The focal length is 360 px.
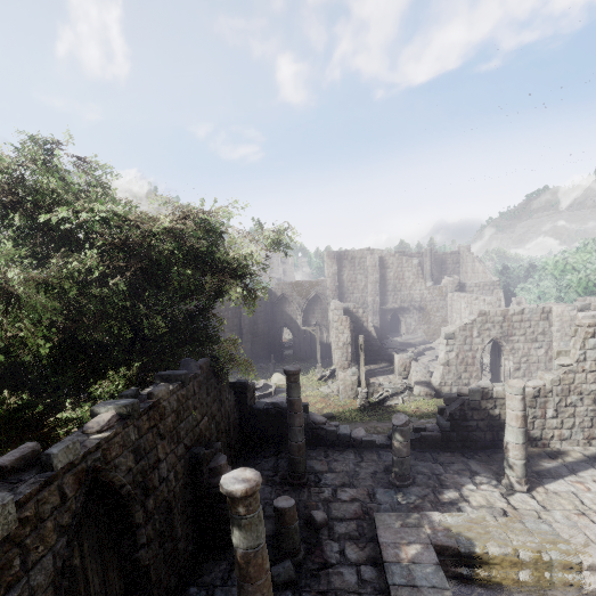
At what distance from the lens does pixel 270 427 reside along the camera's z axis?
49.6ft

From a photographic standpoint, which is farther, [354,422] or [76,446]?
[354,422]

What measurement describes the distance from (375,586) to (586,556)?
491 cm

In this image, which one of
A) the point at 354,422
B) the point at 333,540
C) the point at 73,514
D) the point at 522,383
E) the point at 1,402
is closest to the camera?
the point at 73,514

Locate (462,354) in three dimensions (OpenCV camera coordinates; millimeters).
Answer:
(11244, 4004, 25914)

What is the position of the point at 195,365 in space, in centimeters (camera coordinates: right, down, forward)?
(-298, 196, 1032)

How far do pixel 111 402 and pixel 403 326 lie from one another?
42319 mm

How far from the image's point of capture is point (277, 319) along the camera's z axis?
151ft

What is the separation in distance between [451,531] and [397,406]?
15.5 m

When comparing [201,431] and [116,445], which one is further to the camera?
[201,431]

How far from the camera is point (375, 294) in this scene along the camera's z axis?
45411 millimetres

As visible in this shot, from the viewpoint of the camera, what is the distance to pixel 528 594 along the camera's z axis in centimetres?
837

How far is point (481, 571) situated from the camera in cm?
891

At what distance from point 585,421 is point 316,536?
11.0 meters

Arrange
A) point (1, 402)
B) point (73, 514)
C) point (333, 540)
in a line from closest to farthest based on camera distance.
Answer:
point (73, 514), point (1, 402), point (333, 540)

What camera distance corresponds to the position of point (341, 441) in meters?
14.9

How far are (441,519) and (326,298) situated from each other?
36479 millimetres

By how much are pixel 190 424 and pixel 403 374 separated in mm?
24161

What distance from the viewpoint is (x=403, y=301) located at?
4569 cm

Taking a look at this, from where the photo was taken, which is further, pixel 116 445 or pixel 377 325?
pixel 377 325

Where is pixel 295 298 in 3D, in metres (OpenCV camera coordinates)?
(-0.41, 0.12, 45.72)

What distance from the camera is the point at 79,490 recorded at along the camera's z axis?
17.2ft

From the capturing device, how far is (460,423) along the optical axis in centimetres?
1437
